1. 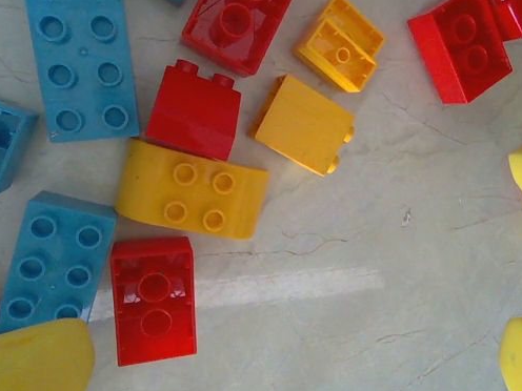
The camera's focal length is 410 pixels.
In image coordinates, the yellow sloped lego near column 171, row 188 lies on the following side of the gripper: left.
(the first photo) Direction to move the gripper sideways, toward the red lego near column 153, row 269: left.
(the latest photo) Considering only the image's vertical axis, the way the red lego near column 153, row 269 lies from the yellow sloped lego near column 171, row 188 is down.
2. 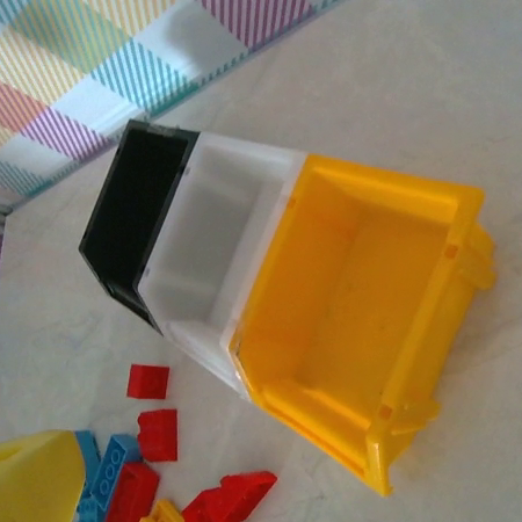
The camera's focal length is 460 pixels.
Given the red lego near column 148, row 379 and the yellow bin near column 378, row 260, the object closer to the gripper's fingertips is the yellow bin.
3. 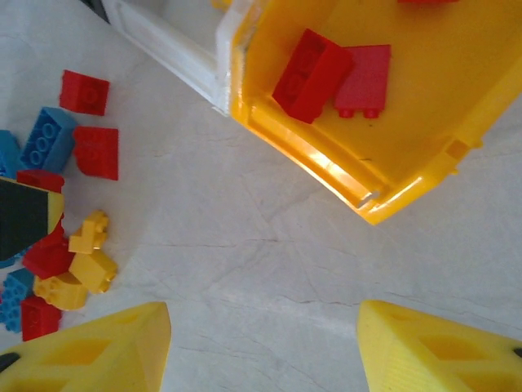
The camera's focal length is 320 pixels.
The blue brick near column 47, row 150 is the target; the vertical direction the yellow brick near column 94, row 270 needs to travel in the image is up.
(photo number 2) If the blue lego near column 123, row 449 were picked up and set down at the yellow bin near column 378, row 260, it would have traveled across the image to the right.
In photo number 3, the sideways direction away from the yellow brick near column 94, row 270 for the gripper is right.
